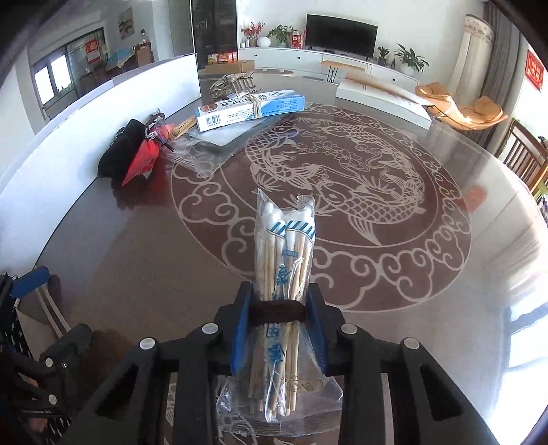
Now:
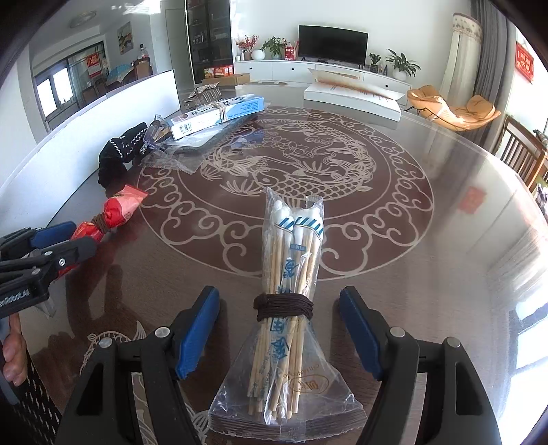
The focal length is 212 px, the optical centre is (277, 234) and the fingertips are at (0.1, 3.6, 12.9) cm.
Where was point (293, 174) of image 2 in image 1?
[357, 190]
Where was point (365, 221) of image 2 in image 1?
[427, 247]
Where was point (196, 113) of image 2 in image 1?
[227, 105]
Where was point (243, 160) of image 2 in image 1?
[300, 168]
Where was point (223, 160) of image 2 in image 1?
[277, 166]
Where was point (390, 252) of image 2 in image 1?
[445, 277]
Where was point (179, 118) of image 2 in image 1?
[208, 109]
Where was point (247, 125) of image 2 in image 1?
[288, 123]
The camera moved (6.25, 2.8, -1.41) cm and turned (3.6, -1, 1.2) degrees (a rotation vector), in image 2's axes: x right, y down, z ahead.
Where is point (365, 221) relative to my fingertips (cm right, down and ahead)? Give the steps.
Match in image 1: (427, 247)
Lens distortion: too large to triangulate
Depth ≈ 16.2 cm
Right of the camera ≈ 7.3 cm
Down from the camera ≈ -1.1 cm
Offset = (right, down, depth) − fingertips = (7.3, -1.1, 16.2) − (0.1, 3.6, 12.9) = (7.2, -4.7, 3.3) cm
Would closing now pinch that exact spot? no
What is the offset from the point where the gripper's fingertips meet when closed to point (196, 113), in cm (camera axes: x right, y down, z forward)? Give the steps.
Match in image 1: (227, 105)
Lens distortion: too large to triangulate
Depth ≈ 24.5 cm
Right of the camera ≈ -11.2 cm
Down from the camera ≈ -16.9 cm
Offset = (right, down, depth) − fingertips = (-11.2, -16.9, 24.5) − (0.1, 3.6, 12.9) = (-11.3, -20.5, 11.6) cm
Would closing now pinch that exact spot? no
